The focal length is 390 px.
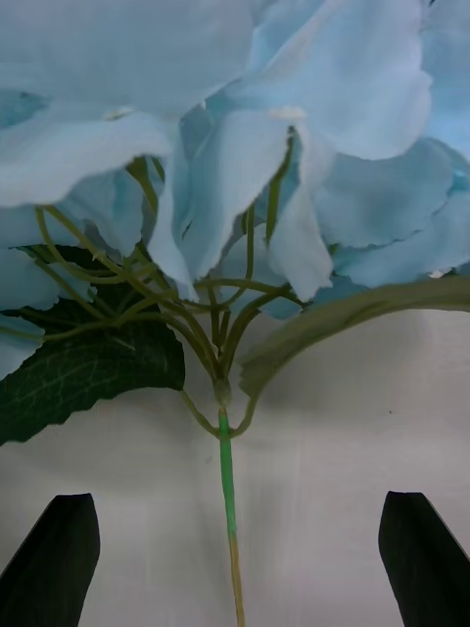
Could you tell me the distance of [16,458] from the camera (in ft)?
0.482

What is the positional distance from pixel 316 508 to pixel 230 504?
0.032 meters

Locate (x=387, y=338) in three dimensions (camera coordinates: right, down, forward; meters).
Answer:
(0.057, 0.009, 0.139)

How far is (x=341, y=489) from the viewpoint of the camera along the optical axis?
0.463 ft

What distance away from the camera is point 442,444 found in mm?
139

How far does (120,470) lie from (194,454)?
2.9cm

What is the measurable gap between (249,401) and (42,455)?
82 millimetres

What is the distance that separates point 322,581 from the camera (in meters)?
0.142

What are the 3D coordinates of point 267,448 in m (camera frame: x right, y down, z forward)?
(0.014, 0.049, 0.142)

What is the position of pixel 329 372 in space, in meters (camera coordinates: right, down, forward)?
(0.036, 0.021, 0.141)

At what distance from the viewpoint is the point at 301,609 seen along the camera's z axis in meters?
0.142

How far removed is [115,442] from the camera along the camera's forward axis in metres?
0.145

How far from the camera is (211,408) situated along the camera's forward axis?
0.143 m

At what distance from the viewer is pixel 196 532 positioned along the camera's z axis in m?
0.144

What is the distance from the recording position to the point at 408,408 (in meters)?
0.139

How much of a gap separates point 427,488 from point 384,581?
0.038 metres

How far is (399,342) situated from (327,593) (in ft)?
0.318

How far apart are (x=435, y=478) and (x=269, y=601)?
7.7 centimetres
